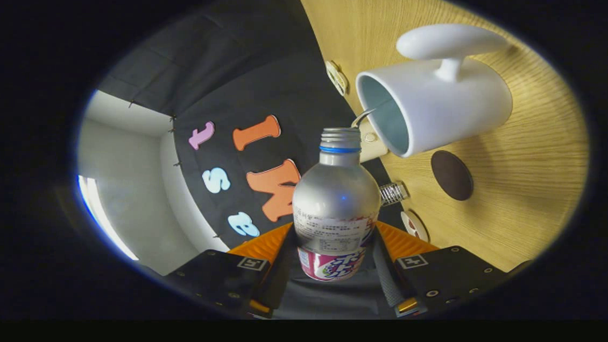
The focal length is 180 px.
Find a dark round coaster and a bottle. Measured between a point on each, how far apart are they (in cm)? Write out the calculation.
Dark round coaster: pixel (450, 172), depth ≈ 20.4 cm
Bottle: pixel (336, 200), depth ≈ 9.9 cm
Offset across the image ≈ 16.9 cm
Depth offset = 20.4 − 9.9 = 10.5 cm
Straight-line distance = √(offset across the image² + depth offset²) = √(16.9² + 10.5²) = 19.9 cm
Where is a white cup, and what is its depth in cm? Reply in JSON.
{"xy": [441, 99], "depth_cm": 7.6}
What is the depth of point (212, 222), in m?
0.95
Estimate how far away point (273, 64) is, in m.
0.79
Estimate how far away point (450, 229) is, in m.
0.26
